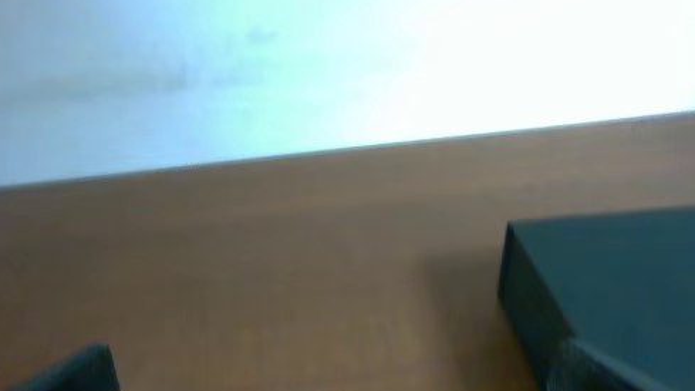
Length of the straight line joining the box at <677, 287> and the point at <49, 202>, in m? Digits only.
0.679
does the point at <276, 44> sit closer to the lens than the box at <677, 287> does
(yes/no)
no
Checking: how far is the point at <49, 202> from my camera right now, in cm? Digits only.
59.8
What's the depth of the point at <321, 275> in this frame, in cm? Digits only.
45.0
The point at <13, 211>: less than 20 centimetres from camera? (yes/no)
no
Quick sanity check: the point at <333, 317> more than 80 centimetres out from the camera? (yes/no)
no
